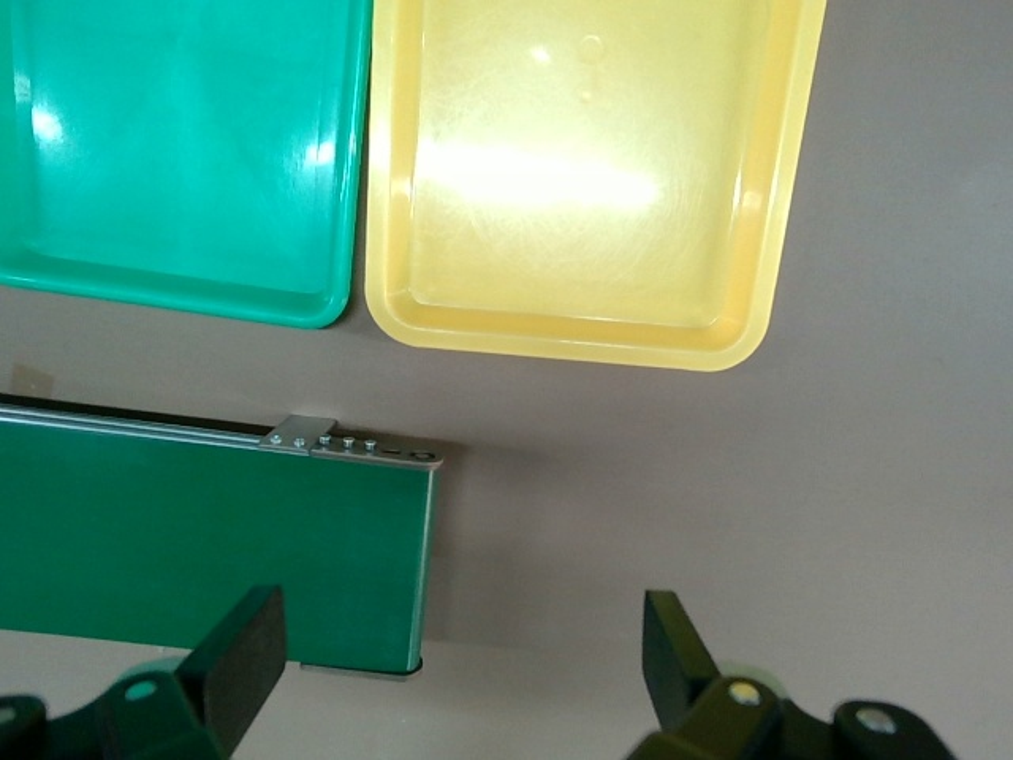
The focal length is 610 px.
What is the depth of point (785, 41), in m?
0.366
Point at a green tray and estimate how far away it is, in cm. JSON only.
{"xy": [181, 138], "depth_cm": 40.2}
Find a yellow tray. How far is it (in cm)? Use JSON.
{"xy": [581, 159], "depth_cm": 40.2}
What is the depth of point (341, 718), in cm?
50.8
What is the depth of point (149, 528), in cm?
39.2
